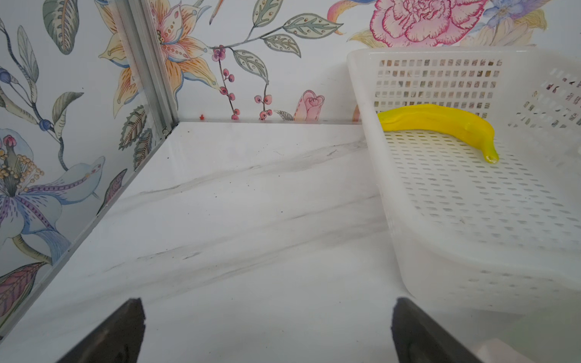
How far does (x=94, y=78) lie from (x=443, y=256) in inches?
16.97

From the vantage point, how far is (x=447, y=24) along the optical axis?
1.294 feet

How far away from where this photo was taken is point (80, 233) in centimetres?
32.2

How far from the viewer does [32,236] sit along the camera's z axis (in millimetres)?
262

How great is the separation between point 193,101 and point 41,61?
23.8 centimetres

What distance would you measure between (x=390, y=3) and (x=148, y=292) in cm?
46.1

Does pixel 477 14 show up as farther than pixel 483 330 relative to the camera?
Yes

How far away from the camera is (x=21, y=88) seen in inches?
9.37

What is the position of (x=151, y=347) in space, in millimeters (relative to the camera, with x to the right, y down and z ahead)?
(-103, 115, 187)

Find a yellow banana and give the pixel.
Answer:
[437,121]

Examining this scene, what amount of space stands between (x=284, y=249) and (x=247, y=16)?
13.49 inches

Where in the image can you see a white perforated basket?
(421,248)

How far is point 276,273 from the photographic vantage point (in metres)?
0.23

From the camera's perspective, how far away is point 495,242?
25.4cm

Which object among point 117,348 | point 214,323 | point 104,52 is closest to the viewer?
point 117,348

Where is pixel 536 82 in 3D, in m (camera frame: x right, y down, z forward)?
(0.310, -0.119, 0.347)

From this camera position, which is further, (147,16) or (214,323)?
(147,16)

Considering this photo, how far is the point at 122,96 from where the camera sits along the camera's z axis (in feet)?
1.25

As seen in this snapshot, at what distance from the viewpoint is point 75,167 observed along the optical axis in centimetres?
30.8
